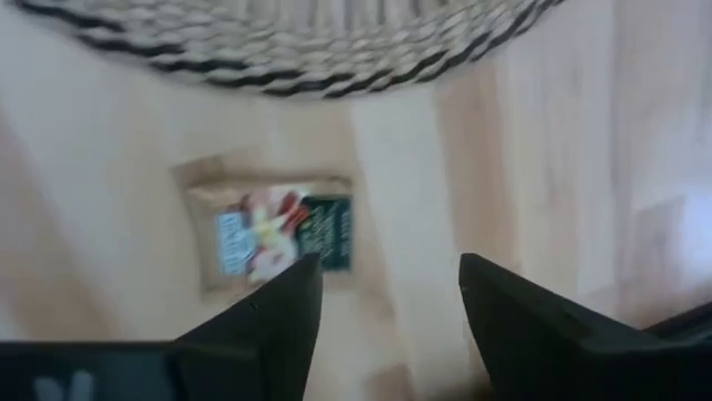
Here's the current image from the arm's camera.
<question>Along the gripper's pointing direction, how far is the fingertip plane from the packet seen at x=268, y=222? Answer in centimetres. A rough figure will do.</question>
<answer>7 cm</answer>
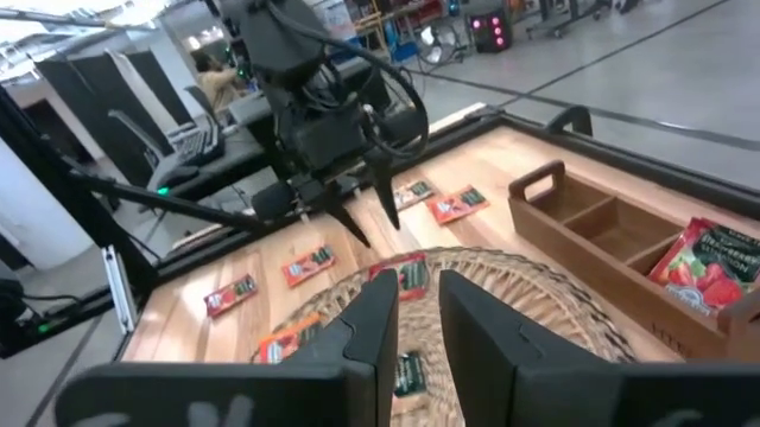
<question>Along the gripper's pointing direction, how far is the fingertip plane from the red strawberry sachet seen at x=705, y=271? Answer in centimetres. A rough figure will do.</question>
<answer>15 cm</answer>
